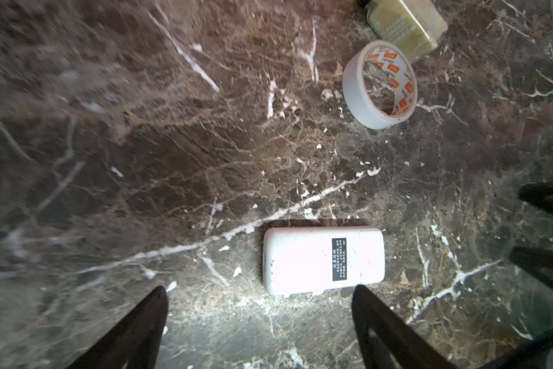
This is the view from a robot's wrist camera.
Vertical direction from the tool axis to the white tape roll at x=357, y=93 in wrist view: Up
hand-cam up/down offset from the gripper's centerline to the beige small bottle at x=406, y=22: 0.131 metres up
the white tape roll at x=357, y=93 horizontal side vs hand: Right
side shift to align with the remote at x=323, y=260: 0.063 metres to the right
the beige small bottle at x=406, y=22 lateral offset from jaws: 0.177 metres to the right
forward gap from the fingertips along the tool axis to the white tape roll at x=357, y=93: 0.179 metres
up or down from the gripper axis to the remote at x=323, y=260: Down
